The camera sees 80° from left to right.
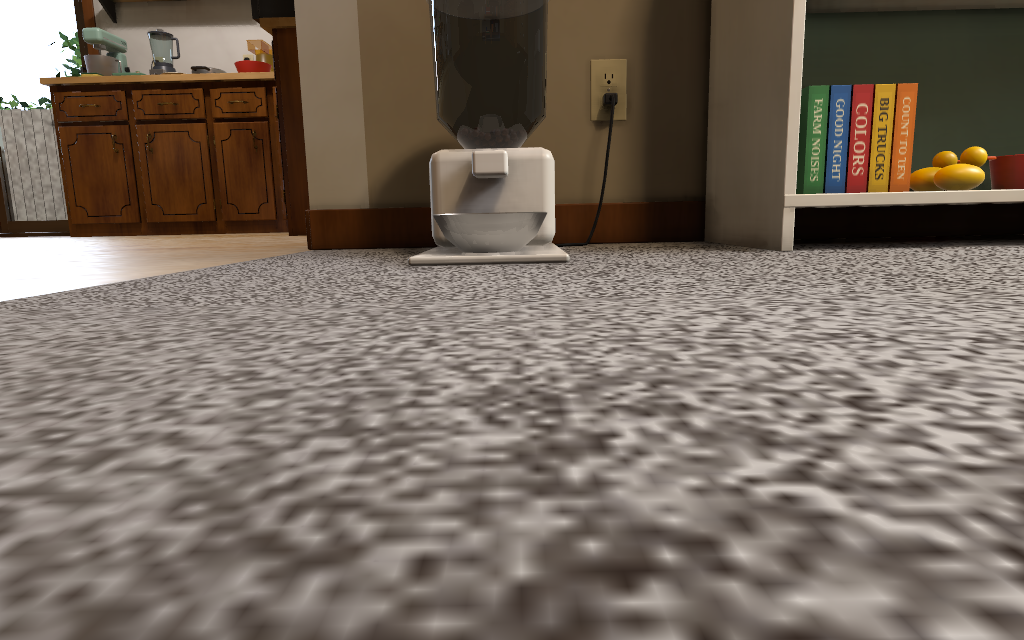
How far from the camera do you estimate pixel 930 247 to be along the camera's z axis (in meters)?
0.896

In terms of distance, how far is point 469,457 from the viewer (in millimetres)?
150

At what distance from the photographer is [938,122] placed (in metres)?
1.183

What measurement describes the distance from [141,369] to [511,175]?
28.29 inches

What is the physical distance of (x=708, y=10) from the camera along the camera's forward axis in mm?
1170

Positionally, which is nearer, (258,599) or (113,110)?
(258,599)

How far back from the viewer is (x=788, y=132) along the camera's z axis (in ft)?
2.778

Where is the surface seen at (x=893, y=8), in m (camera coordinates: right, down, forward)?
(0.706, -0.576, 1.135)

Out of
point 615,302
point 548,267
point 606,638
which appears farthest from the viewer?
point 548,267

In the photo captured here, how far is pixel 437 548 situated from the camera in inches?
4.29

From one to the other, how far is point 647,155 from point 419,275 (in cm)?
74.0

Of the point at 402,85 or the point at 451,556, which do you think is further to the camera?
the point at 402,85

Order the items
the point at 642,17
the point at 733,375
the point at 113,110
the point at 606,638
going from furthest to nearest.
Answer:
the point at 113,110 > the point at 642,17 > the point at 733,375 > the point at 606,638

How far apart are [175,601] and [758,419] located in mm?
145

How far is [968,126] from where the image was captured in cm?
118.3

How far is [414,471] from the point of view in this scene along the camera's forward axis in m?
0.142

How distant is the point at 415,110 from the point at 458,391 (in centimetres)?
110.1

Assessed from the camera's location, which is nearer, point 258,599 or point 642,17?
point 258,599

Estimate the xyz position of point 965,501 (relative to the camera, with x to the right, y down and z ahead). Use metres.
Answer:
(0.090, 0.036, 0.122)

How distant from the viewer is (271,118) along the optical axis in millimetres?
3547

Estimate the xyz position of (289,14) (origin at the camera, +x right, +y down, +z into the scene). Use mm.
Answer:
(-942, -1293, 2597)

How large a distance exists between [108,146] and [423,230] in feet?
10.777

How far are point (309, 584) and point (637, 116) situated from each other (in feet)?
4.009
